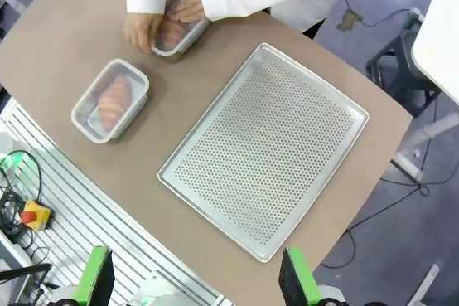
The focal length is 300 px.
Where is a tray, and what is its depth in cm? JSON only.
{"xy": [266, 148], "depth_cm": 64.1}
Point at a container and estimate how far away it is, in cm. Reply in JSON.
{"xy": [118, 89], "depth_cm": 70.6}
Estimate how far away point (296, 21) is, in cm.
76.9
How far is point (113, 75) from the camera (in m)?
0.700
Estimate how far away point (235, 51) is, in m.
0.684
